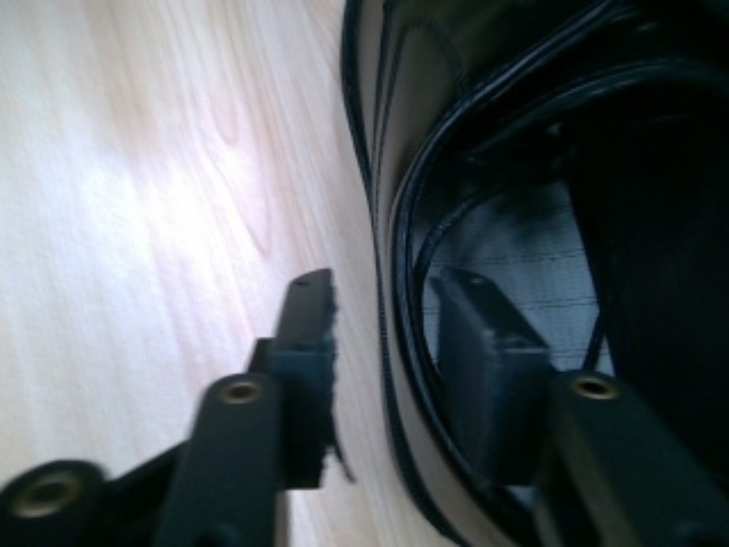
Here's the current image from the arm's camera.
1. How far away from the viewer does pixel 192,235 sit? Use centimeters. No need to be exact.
19 centimeters
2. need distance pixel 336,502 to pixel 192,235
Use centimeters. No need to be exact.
11 centimeters
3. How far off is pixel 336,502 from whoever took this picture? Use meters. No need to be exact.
0.17 meters
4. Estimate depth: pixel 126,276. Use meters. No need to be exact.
0.19 meters
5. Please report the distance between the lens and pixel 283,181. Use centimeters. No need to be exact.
20 centimeters
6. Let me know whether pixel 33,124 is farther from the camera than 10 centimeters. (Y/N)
Y
